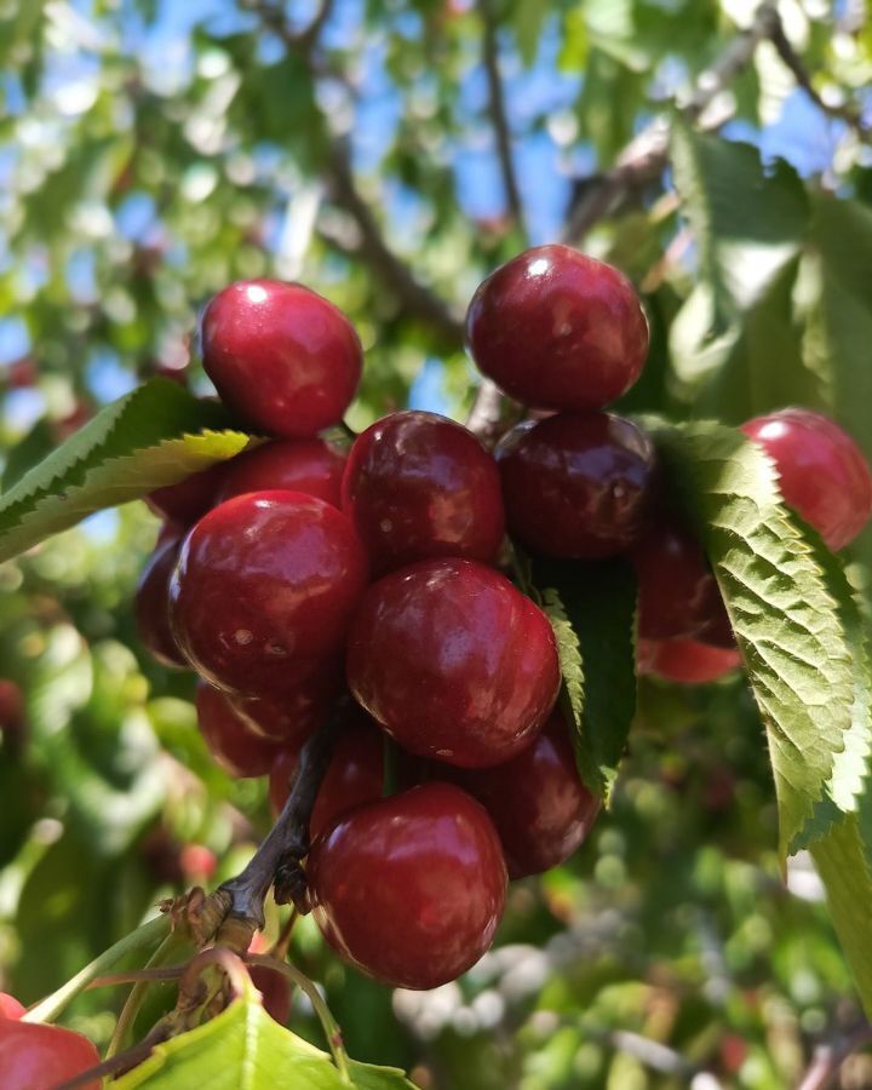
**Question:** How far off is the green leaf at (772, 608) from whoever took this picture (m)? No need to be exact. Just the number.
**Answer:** 0.20

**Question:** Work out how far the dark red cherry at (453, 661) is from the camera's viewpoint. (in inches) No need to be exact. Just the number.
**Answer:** 7

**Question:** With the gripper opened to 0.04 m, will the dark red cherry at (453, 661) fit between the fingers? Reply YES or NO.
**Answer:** YES

